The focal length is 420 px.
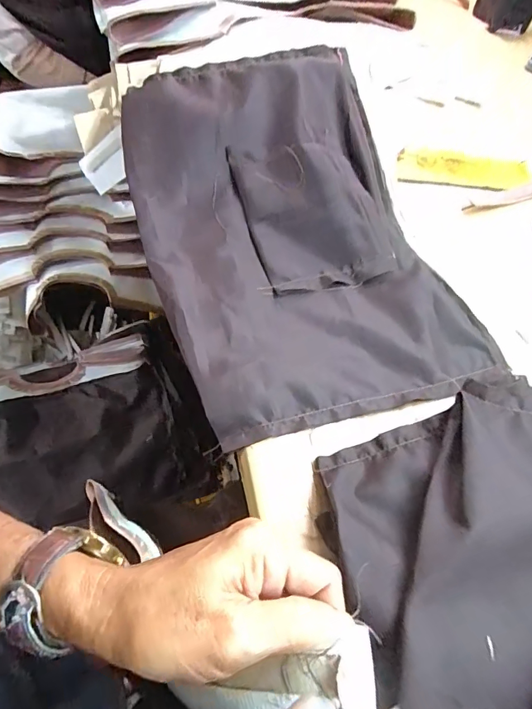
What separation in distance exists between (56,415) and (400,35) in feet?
2.84

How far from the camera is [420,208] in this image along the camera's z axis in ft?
1.58

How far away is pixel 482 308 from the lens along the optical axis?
41.0 centimetres

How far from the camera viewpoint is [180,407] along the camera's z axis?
2.688 feet

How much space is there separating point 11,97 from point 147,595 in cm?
113.3

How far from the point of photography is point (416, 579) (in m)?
0.25

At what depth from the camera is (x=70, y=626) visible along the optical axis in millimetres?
174

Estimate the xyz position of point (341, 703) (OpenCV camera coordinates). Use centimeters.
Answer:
(2.9, 13.5, 16.4)

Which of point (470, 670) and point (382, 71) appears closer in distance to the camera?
point (470, 670)

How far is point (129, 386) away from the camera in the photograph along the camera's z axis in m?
0.84

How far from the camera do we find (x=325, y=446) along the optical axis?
33.6cm

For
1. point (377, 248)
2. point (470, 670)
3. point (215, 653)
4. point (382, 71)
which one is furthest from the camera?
point (382, 71)

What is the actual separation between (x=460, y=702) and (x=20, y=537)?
0.800 feet

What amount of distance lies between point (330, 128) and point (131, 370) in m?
0.58

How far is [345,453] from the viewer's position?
32.4cm

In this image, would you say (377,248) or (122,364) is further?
(122,364)

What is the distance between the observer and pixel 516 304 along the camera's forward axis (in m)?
0.42

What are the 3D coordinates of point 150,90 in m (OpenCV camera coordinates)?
(-0.128, -0.293, 0.467)

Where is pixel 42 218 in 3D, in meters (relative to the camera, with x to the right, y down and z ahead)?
(-0.423, -0.259, 0.795)

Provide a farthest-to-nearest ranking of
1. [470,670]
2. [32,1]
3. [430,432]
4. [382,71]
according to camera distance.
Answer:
[32,1]
[382,71]
[430,432]
[470,670]

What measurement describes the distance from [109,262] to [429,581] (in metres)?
0.73

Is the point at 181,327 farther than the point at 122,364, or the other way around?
the point at 122,364

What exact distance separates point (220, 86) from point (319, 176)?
16.3 centimetres
